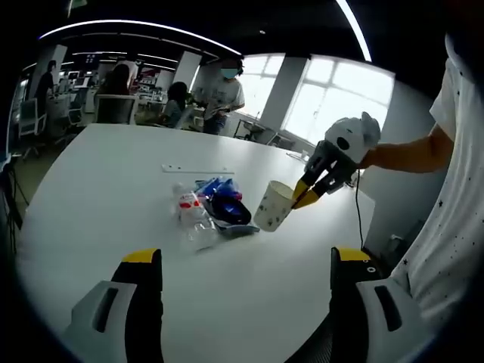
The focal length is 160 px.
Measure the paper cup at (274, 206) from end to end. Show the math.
True size ≈ 9.5 cm
Endpoints: (264, 230), (285, 185)
Apparent size = √((285 − 264)² + (230 − 185)²) = 50 px
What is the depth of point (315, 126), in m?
2.46
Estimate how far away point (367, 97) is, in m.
1.69
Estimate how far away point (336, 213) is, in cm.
66.3
